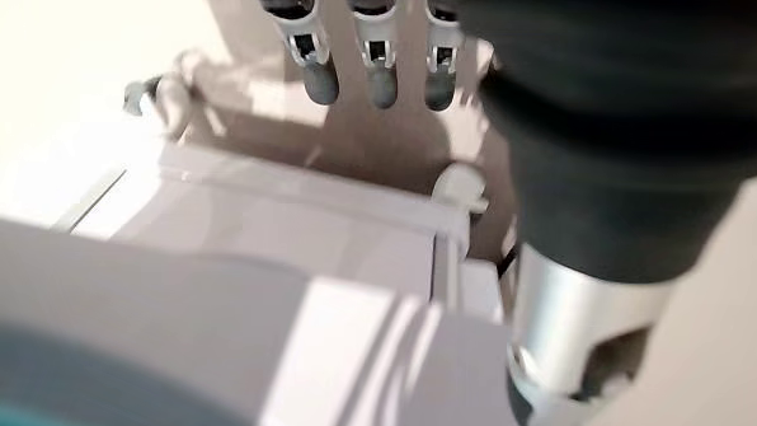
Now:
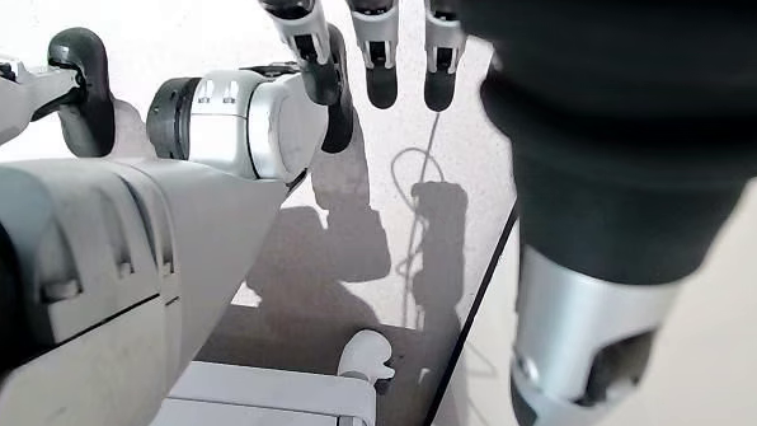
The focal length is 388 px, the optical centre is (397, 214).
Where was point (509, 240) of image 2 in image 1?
hidden
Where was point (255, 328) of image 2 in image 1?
[352, 152]
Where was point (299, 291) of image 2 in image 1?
[392, 119]
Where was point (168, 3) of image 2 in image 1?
out of view
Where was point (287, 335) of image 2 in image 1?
[380, 164]
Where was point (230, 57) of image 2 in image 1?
out of view
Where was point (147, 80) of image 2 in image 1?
out of view
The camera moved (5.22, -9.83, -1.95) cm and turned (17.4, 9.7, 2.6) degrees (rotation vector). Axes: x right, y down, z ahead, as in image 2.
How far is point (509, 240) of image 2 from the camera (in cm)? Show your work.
Same point in image 1: hidden, so can't triangulate
Depth ≈ 73.3 cm
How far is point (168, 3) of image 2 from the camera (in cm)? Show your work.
Same point in image 1: out of view, so can't triangulate
Depth ≈ 59.1 cm
